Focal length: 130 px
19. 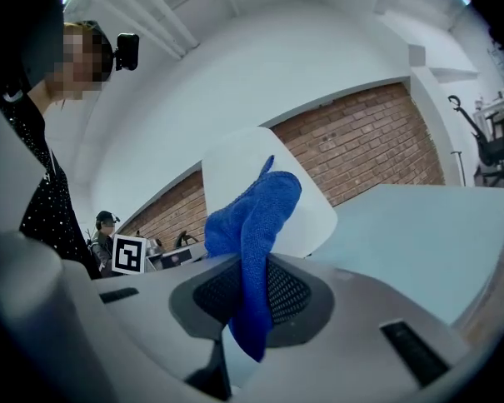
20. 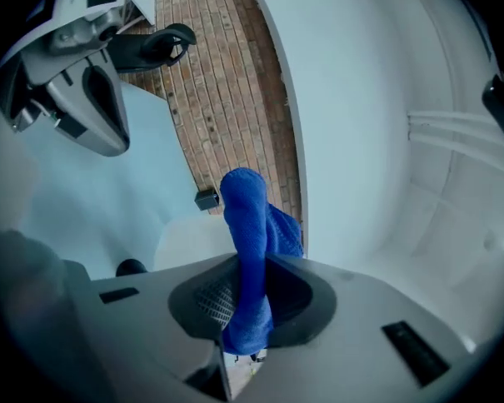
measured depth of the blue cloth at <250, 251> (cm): 9.7
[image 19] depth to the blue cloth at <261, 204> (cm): 10.5
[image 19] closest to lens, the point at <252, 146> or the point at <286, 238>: point at <286, 238>
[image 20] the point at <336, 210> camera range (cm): 86.9
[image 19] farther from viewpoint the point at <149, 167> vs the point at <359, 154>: point at <149, 167>
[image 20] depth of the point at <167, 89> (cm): 47.9
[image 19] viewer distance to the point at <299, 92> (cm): 59.9
